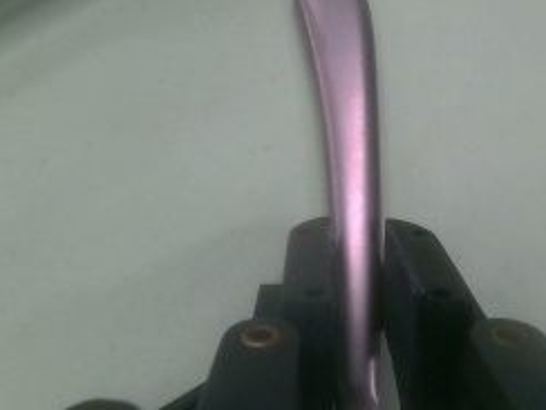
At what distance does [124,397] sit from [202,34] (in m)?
0.088

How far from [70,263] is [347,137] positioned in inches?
2.63

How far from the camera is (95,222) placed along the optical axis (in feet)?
0.367

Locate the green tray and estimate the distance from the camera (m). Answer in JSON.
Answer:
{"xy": [61, 187], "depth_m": 0.114}

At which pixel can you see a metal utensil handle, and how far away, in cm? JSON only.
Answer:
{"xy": [345, 131], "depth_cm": 10.7}

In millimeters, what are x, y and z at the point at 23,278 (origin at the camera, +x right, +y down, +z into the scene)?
(-53, 16, 108)

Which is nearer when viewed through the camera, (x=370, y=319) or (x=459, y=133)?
(x=370, y=319)

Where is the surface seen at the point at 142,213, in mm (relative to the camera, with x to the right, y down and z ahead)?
(-30, 2, 113)

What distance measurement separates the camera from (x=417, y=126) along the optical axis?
124mm

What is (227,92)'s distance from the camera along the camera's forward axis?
0.123 metres

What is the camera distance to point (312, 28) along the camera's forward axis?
117mm

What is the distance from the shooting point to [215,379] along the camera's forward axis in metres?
0.060

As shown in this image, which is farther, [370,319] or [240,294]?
[240,294]

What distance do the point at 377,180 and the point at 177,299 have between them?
5.1cm

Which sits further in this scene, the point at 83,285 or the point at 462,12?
the point at 462,12

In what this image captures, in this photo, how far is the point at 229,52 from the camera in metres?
0.125

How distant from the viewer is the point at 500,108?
0.128 meters

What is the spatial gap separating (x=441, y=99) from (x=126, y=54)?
0.081 meters

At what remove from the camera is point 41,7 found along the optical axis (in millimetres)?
122
